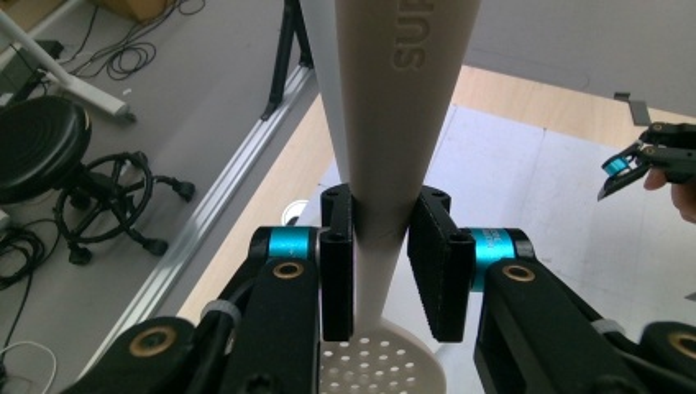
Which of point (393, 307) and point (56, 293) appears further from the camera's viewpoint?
point (56, 293)

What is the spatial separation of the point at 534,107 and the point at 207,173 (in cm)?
111.5

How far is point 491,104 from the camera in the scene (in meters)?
0.54

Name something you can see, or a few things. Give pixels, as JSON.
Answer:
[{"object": "perforated bowl", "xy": [381, 365]}, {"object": "handle", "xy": [386, 155]}]

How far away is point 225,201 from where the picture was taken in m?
1.25

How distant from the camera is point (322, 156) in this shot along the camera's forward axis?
527 mm

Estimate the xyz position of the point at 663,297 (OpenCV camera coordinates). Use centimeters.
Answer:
(33.7, 10.8, 37.4)

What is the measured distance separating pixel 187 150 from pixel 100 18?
3.701ft

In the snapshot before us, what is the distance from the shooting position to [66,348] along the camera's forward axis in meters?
1.08

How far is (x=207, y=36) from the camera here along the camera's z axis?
1689mm

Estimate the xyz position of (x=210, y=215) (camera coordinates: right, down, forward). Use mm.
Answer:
(-469, 69, 1230)

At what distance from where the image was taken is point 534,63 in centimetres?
143.8

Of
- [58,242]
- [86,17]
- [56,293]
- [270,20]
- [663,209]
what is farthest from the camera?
[86,17]

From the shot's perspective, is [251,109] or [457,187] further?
[251,109]

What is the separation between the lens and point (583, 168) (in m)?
0.46

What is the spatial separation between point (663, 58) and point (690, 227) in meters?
1.41

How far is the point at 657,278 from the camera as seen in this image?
0.38 metres

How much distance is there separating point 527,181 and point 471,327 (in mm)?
203
